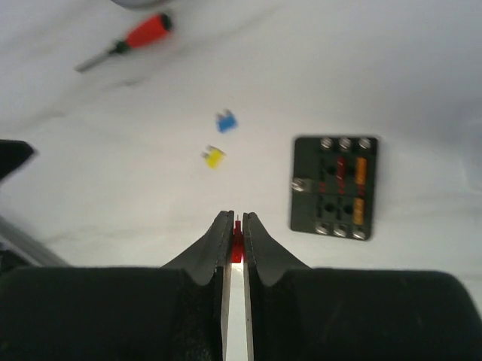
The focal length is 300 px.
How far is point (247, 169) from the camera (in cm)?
29.3
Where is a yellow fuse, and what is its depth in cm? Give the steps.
Position in the image: (358, 207)
Opposite edges: (358, 198), (358, 225)
Size in the image = 225 - 198 = 27 px
True size ~ 2.2 cm
Depth = focal length * true size / size in the image = 300 * 2.2 / 27 = 24.4 cm
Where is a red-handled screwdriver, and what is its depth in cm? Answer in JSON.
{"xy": [154, 29], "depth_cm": 31.0}
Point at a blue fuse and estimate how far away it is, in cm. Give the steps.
Position in the image: (227, 122)
Opposite edges: (217, 125), (234, 117)
Size in the image = sqrt((234 - 217)**2 + (125 - 117)**2) = 19 px
True size ~ 2.0 cm
Depth = focal length * true size / size in the image = 300 * 2.0 / 19 = 31.6 cm
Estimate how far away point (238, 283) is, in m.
0.109
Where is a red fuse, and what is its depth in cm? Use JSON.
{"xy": [342, 162], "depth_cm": 24.0}
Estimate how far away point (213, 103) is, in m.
0.306
